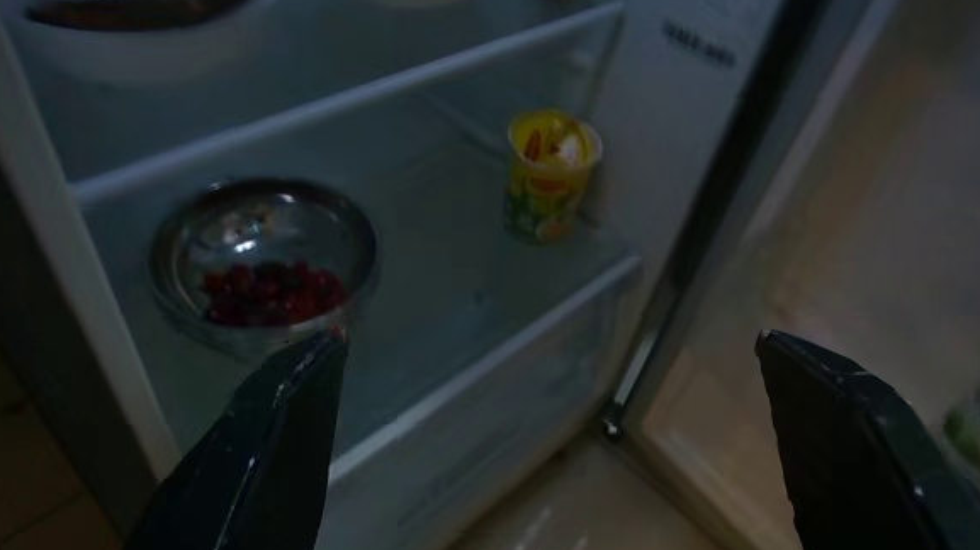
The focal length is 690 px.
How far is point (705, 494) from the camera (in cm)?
79.6
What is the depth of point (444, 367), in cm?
58.9
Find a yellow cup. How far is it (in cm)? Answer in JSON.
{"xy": [549, 173], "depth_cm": 58.3}
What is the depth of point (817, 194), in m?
0.524
